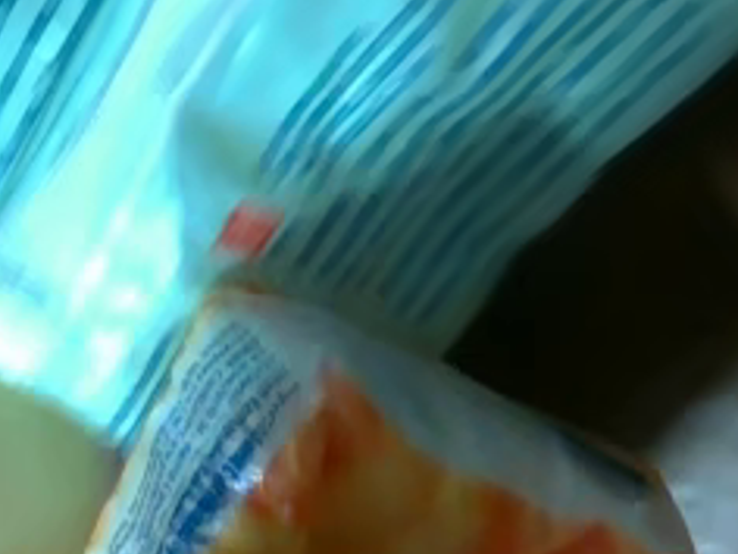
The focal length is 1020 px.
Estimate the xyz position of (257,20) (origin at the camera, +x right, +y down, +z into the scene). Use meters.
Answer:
(-0.009, -0.020, 0.081)

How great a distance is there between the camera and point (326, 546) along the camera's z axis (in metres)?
0.082

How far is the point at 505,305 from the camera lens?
12.1 centimetres

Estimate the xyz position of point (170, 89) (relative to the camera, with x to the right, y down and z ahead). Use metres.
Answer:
(-0.016, -0.015, 0.082)

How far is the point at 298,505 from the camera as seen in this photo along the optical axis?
0.257 ft

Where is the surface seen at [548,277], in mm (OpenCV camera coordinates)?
(19, 0, 118)

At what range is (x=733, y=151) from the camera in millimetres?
106

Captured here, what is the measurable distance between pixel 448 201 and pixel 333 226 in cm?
1.1

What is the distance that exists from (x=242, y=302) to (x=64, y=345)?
0.018m

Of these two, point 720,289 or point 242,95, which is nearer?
point 242,95

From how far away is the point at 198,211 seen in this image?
8.7 cm

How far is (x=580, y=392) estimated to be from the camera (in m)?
0.121

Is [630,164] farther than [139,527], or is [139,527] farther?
[630,164]

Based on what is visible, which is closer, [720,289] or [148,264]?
[148,264]

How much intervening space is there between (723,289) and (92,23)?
0.225 feet

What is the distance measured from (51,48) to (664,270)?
6.6 centimetres

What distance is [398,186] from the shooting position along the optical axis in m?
0.091

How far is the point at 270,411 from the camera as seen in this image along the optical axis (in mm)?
79

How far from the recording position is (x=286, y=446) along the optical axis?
7.7 cm
